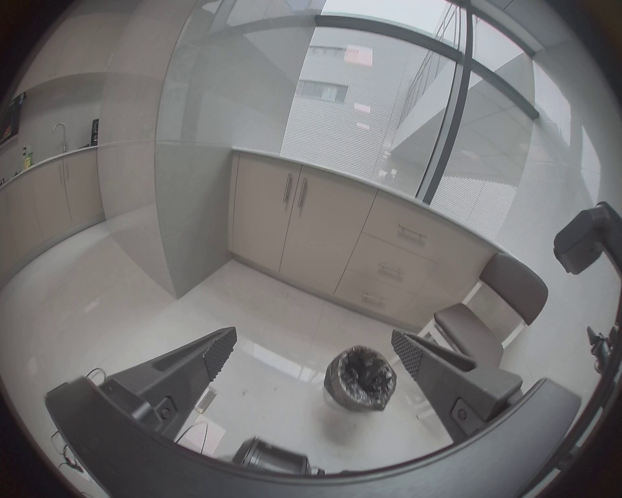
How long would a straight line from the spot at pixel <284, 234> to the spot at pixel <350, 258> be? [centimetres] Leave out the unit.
39.1
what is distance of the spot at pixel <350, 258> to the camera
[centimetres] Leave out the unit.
88.5
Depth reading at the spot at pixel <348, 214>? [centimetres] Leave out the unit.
78.9
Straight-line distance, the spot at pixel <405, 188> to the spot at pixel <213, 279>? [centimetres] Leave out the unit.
146.6
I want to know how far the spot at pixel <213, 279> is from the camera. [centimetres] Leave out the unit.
101.4
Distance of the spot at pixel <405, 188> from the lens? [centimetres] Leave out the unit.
104.4
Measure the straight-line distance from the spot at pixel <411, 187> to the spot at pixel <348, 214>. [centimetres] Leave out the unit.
64.1
